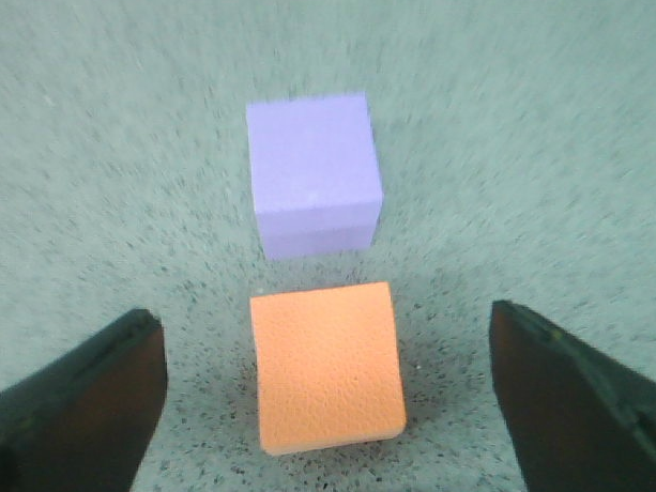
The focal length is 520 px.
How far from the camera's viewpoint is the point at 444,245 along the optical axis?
30.1 cm

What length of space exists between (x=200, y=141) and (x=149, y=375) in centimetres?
24.8

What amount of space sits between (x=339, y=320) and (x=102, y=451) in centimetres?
14.2

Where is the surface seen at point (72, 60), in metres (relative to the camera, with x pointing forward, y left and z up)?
(0.349, 0.172, 0.125)

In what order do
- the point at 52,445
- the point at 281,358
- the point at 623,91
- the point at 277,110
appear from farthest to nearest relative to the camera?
the point at 623,91 > the point at 277,110 > the point at 281,358 > the point at 52,445

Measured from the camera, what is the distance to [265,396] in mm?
207

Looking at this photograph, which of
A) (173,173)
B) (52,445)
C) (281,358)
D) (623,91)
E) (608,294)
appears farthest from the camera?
(623,91)

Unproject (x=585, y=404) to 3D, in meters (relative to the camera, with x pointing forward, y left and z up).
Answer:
(0.079, -0.038, -0.023)

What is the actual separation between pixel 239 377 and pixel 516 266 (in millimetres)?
163

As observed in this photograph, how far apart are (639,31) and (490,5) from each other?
0.344ft

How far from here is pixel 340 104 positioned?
264 mm

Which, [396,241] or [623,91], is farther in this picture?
[623,91]

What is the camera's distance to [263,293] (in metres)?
0.288

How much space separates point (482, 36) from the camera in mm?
363

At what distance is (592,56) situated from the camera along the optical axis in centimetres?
35.8

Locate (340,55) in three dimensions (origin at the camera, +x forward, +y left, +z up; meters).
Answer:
(0.355, -0.009, 0.131)

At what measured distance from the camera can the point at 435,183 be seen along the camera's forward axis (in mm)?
317

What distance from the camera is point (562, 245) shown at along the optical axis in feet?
0.993

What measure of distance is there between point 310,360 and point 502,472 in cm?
11.7

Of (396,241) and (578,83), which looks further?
(578,83)

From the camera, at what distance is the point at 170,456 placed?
0.837ft

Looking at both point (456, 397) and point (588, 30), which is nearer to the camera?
point (456, 397)

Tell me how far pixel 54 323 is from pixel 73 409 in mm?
232
